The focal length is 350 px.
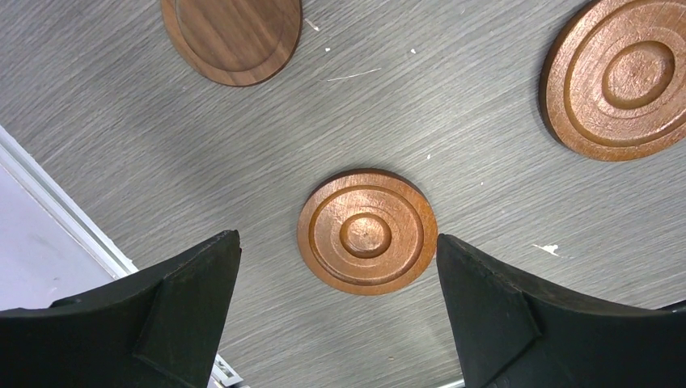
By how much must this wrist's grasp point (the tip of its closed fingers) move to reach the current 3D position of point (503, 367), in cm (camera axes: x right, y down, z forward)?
(4.3, 2.5, -6.2)

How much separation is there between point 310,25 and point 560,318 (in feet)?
0.712

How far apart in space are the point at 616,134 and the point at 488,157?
0.081 metres

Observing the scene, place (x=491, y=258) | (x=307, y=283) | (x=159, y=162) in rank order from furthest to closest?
(x=307, y=283) > (x=159, y=162) > (x=491, y=258)

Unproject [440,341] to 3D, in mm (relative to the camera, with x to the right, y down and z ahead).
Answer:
(92, 136, 326)

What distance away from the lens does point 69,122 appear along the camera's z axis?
26.1 centimetres

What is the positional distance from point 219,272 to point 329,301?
203 mm

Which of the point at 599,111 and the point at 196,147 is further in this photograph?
the point at 196,147

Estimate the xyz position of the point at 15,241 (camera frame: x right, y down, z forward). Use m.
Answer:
(-0.293, 0.040, 0.310)

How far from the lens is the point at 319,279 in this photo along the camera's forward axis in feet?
0.956

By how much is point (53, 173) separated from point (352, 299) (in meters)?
0.269

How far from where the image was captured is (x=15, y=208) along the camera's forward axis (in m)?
0.303

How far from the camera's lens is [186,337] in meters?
0.099

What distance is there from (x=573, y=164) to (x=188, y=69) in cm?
28.1

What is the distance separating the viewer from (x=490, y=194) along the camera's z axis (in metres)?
0.263

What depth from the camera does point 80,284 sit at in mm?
332

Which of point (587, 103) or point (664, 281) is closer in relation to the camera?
point (587, 103)

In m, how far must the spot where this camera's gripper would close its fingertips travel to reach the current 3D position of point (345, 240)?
0.131

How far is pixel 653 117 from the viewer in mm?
225

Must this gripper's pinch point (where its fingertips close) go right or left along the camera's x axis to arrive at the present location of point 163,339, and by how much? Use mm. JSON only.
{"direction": "left", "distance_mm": 42}

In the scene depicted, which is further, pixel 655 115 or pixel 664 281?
pixel 664 281

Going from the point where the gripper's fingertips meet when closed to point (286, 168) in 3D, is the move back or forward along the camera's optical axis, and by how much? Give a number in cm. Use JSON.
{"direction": "forward", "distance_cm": 11.6}

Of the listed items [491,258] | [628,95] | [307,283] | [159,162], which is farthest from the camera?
[307,283]

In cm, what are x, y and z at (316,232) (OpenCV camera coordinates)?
(-2.0, 2.8, 27.6)

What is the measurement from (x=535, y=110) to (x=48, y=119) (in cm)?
35.5

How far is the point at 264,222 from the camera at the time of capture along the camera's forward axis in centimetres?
28.6

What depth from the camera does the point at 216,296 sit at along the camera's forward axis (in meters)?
0.121
